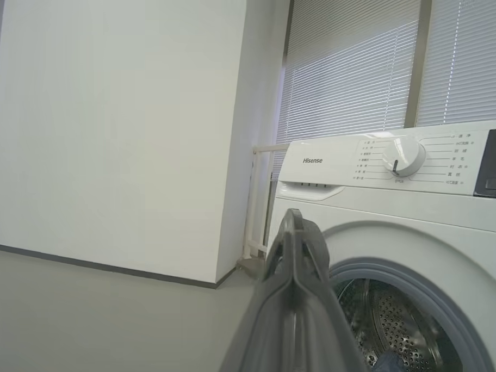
Viewed in portrait after a clockwise quarter-turn, does the knob lie toward the top or bottom?
=> bottom
In normalised coordinates running from -1 at the left edge to +1 at the right edge, is the knob's horizontal coordinate negative or positive?
=> positive
Suppose the image is mirrored across its vertical midline. Is the washing machine located at (471, 212) then right or left of centre?
=> left
To get rid of the washing machine located at (471, 212) with a single half-width crop, which side should I cut away, left or right?
=> right
